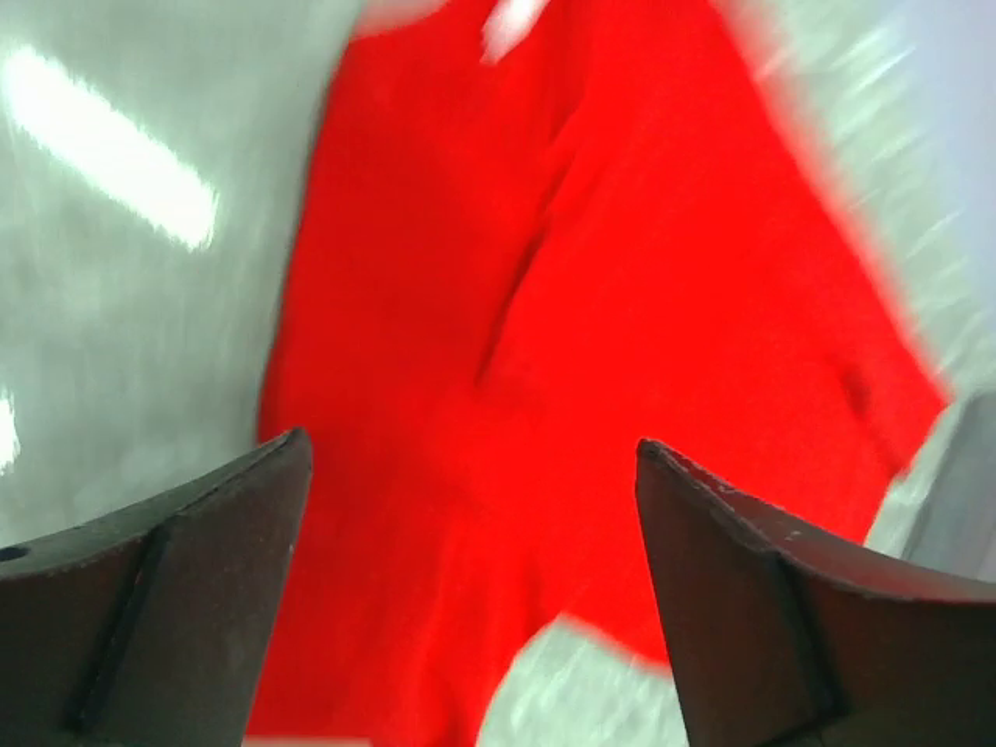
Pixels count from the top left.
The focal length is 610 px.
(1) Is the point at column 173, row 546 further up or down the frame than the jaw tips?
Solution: Down
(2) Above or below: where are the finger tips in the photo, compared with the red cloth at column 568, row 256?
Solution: Below
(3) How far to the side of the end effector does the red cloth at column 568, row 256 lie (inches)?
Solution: Right: 1.7 in
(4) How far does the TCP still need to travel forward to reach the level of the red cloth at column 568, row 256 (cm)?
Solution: 18.6 cm
